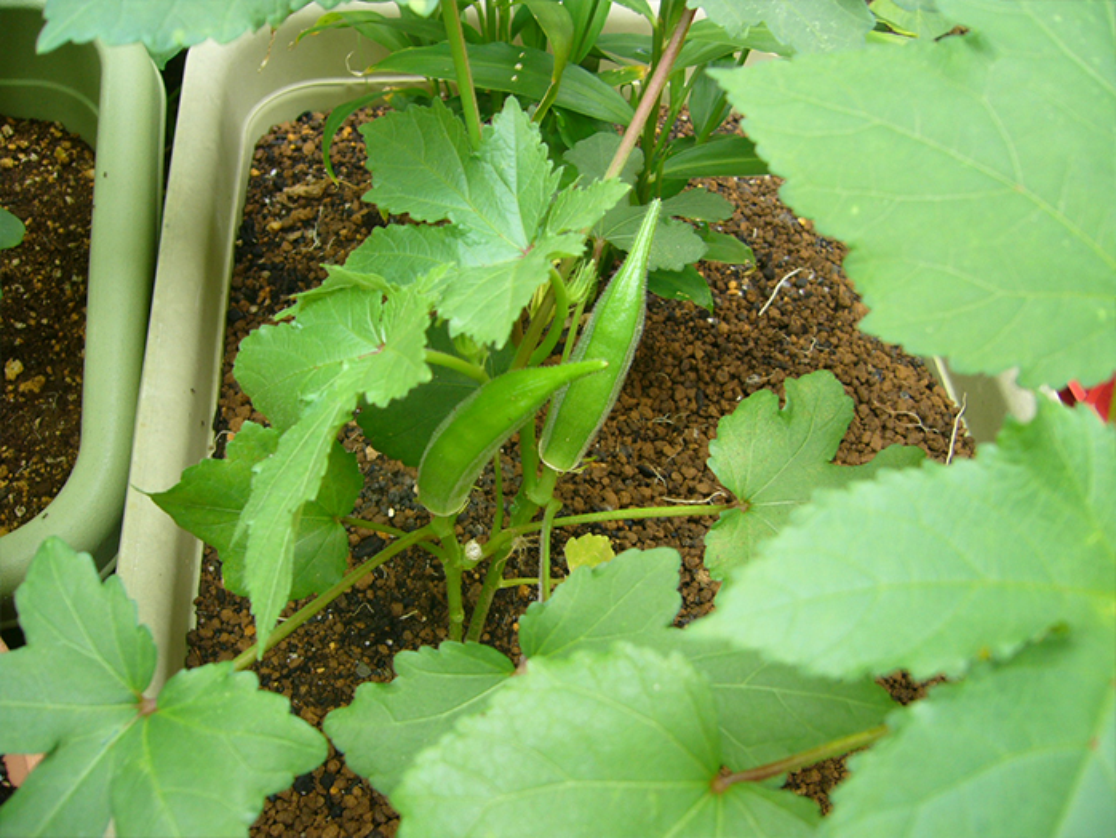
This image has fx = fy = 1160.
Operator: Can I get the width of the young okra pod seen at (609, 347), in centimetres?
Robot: 1.7 cm
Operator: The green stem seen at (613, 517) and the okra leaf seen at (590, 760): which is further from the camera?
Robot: the green stem
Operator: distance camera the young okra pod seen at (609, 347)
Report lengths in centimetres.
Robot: 34.4 cm
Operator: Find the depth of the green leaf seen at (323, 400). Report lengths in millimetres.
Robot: 281 mm
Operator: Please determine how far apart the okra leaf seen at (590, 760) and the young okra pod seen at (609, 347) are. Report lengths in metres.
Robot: 0.132 m
